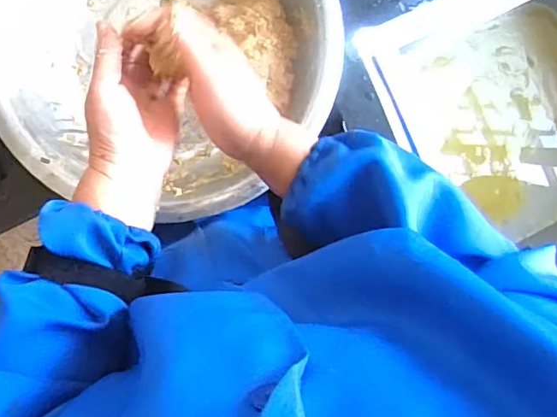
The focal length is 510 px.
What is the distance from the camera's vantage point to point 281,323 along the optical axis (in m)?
0.279

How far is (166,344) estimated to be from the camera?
28.3 centimetres

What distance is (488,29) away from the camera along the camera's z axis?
776mm

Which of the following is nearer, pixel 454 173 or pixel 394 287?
pixel 394 287

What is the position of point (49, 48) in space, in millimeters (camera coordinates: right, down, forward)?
(-263, -184, 555)

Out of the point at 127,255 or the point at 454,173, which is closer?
the point at 127,255

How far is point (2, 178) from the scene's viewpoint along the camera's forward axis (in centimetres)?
60.1

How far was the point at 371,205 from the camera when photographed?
14.21 inches

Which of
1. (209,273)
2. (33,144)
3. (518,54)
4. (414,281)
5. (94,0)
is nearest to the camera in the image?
(414,281)

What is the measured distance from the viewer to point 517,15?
796mm

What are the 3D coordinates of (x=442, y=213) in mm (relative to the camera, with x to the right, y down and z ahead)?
(118, 2, 374)

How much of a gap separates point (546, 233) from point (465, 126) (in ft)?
0.703

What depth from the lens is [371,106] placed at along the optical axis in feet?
2.122

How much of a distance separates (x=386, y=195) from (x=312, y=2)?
0.281 meters

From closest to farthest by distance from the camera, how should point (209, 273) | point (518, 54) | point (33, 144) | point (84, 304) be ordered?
point (84, 304) → point (209, 273) → point (33, 144) → point (518, 54)

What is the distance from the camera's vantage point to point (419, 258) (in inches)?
11.19

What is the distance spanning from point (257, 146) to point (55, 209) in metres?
0.151

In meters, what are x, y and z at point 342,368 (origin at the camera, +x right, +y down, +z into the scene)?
(0.029, 0.073, 0.244)

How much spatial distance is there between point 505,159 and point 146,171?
0.659m

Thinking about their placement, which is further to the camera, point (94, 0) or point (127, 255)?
point (94, 0)

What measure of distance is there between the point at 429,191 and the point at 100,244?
0.770 feet

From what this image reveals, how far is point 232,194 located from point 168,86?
13.7 centimetres

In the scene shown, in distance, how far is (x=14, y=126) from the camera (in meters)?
0.491
